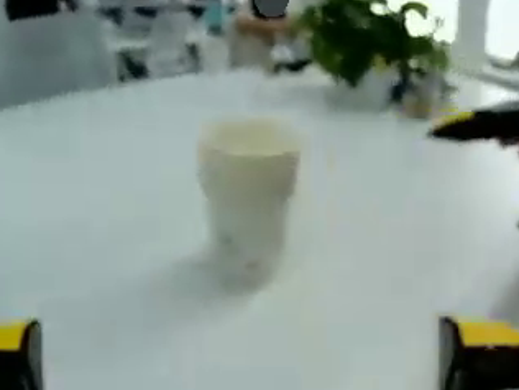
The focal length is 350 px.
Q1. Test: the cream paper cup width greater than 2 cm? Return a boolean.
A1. True

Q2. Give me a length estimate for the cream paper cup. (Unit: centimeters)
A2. 12.6

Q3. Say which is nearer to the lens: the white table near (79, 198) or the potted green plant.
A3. white table

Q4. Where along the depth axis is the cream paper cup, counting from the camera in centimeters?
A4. 22.4

